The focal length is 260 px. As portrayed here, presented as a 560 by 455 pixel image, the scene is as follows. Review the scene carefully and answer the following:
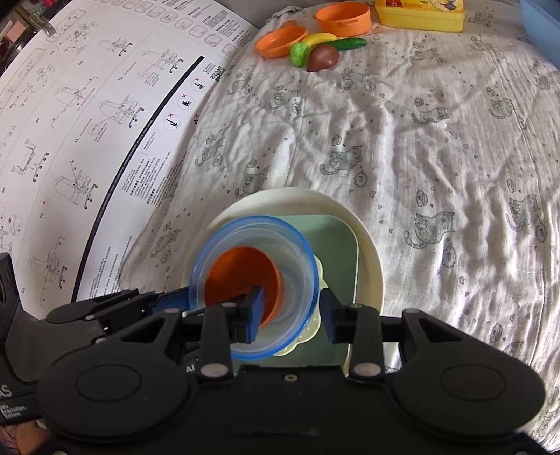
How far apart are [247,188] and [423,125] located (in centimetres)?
19.9

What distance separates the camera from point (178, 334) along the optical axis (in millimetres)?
78

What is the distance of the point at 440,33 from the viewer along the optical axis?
262 mm

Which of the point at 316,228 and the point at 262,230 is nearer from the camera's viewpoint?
the point at 262,230

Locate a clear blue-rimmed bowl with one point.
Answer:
(300,245)

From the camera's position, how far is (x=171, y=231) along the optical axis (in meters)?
0.311

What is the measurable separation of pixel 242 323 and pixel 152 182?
1.168ft

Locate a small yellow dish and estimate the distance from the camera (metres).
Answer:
(311, 336), 0.184 metres

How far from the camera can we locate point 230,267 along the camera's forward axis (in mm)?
170

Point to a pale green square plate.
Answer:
(335, 241)

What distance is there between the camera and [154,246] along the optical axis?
319 mm

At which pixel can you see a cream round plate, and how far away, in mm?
(368, 245), 189 mm

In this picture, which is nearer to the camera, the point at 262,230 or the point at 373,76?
the point at 262,230

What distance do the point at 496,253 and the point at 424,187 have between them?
8.7 cm

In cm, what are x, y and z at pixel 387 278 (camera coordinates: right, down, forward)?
(7.7, 3.8, 19.3)

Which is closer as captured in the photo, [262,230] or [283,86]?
[262,230]

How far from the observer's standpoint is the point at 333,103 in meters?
0.279

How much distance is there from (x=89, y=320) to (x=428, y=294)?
0.811 feet

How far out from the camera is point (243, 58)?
0.396 m

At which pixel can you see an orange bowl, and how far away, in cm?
(238, 276), 16.6 cm

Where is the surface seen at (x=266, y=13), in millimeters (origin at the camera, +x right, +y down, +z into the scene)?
(-58, -535, 471)

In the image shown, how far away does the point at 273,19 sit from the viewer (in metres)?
0.421
